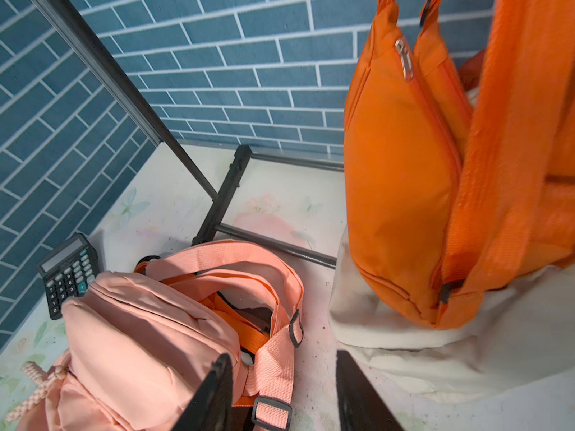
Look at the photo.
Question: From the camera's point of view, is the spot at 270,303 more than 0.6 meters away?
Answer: Nope.

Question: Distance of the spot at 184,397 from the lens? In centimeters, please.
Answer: ~23.2 centimeters.

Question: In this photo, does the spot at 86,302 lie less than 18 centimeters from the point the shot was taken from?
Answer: Nope.

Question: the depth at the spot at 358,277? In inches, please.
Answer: ~13.4 inches.

